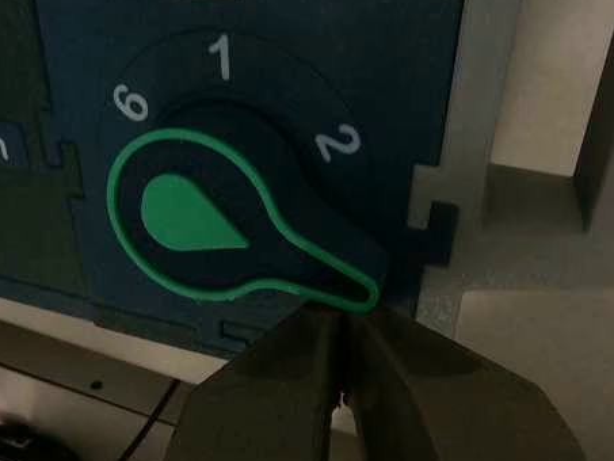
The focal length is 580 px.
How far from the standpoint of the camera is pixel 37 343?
533mm

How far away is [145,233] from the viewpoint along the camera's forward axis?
133 mm

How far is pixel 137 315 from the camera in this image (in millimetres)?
179

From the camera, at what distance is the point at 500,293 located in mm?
237

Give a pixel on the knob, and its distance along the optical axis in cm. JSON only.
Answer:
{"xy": [197, 216], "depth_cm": 12.5}

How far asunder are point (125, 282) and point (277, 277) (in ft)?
0.21

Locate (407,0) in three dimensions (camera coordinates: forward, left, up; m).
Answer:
(0.110, -0.020, 0.045)

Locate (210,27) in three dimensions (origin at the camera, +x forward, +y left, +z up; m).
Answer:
(0.125, 0.021, 0.045)

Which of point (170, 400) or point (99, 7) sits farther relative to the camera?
point (170, 400)

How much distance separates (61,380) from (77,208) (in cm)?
39.7

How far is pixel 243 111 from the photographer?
13.1 centimetres

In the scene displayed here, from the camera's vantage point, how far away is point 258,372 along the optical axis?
0.303ft

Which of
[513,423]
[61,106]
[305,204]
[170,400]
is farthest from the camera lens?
[170,400]

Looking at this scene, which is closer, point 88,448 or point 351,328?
point 351,328

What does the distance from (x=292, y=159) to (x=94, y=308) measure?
9.2 centimetres

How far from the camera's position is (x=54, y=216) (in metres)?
0.17

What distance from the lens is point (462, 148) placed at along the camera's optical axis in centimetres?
12.2

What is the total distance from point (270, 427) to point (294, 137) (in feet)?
0.24
